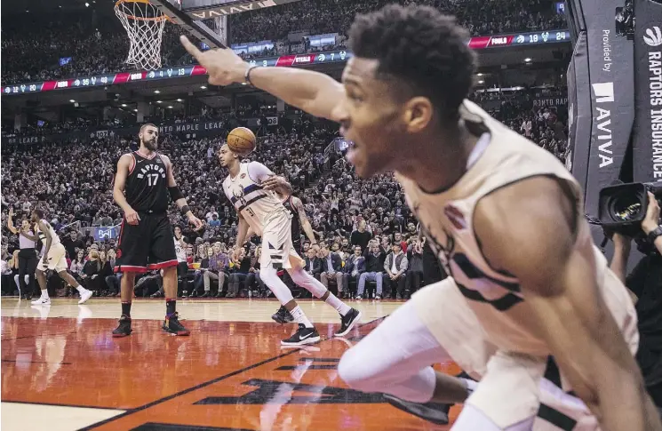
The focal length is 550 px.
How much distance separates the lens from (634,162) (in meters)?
4.45

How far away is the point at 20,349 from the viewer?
4562 mm

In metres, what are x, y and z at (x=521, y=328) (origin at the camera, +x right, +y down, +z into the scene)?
(0.44, 0.26, 1.27)

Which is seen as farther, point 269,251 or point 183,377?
point 269,251

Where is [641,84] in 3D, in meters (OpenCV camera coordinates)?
(2.50, -1.05, 4.47)

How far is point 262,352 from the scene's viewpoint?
170 inches

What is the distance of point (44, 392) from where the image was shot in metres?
3.04

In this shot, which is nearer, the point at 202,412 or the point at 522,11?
the point at 202,412

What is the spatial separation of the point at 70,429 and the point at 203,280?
9686 mm

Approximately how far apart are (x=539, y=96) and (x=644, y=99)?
1606 cm

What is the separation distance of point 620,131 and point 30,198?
2224 cm

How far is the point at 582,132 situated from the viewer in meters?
4.61

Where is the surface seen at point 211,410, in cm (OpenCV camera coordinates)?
(-56, 92, 261)

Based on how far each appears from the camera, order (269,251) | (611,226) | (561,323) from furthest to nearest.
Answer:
1. (269,251)
2. (611,226)
3. (561,323)

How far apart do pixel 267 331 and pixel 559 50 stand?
63.1 ft

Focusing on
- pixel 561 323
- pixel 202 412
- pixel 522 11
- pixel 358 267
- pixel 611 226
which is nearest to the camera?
pixel 561 323

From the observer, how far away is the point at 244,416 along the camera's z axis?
251cm

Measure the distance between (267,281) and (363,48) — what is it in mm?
3916

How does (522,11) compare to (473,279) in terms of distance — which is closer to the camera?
(473,279)

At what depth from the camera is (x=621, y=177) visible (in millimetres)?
4457

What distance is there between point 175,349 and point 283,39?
23.0 meters

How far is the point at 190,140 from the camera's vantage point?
2391cm

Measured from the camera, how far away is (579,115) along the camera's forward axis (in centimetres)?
463
